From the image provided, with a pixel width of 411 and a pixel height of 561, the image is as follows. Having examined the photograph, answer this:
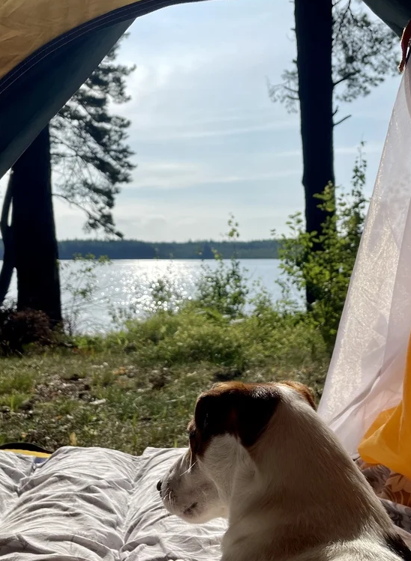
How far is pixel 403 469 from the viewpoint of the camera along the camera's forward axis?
93.8 inches

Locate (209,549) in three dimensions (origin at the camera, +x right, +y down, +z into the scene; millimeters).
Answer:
(13, 862, 1975)

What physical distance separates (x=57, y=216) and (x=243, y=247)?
1.68m

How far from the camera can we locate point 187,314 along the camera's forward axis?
525cm

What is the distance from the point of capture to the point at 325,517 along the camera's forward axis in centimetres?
126

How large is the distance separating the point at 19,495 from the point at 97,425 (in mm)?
1564

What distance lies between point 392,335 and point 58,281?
133 inches

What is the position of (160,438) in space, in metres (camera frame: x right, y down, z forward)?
(-0.28, 0.99, 3.81)

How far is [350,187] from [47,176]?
2.52 m

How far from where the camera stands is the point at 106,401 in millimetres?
4288

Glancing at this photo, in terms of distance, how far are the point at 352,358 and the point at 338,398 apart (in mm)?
193

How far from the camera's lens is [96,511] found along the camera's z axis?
2231 mm

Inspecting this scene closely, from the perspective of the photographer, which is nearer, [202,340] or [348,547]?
[348,547]

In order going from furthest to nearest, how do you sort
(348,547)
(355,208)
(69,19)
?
(355,208) > (69,19) > (348,547)

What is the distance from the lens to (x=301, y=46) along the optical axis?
522 centimetres

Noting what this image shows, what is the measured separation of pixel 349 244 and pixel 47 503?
315cm

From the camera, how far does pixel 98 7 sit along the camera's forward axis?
243 cm

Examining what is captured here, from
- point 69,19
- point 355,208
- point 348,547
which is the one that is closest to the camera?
point 348,547

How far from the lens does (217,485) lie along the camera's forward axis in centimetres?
155

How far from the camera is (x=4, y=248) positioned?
16.6 feet

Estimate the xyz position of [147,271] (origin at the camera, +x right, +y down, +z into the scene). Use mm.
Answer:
(-530, -83, 5490)

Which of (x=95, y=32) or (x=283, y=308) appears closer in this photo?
(x=95, y=32)
